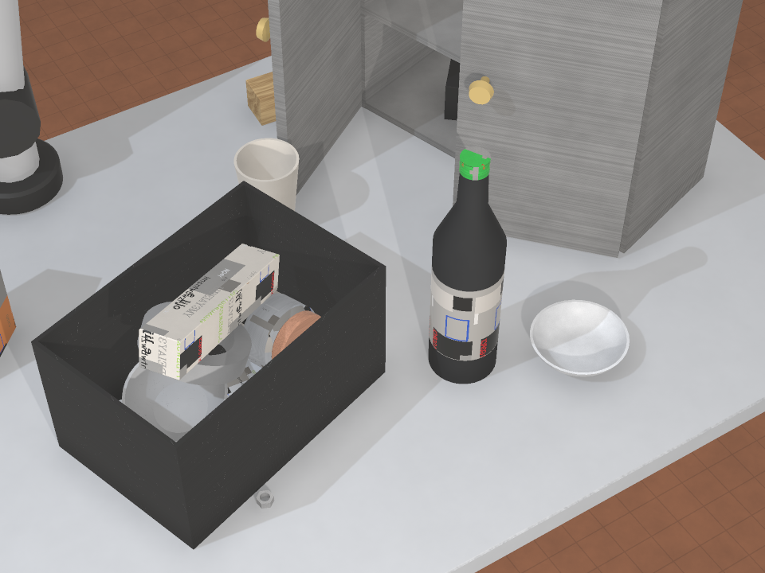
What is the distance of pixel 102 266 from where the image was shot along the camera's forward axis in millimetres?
1706

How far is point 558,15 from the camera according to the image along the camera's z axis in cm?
148.8

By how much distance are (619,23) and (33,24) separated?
2.23 meters

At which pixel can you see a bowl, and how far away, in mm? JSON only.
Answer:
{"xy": [579, 337], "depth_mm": 1626}

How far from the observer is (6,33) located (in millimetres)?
1607

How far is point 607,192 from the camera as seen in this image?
1643mm

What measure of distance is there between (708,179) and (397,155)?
0.39 metres

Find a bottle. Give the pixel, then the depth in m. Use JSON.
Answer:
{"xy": [467, 278], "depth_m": 1.461}

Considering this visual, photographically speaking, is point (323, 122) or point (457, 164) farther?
point (323, 122)

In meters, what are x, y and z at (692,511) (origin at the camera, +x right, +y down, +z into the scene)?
(0.531, 0.386, 2.469)

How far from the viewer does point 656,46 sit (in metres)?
1.50

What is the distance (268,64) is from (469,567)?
0.82 m

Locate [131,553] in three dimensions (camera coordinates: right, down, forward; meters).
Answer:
(-0.250, 0.267, 1.436)

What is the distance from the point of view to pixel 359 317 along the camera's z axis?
58.31 inches

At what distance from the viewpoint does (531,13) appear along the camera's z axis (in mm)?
1495

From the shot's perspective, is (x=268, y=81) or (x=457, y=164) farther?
(x=268, y=81)

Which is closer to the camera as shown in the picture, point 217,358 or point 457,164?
point 217,358

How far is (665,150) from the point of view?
1659 millimetres

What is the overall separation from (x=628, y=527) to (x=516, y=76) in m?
1.13
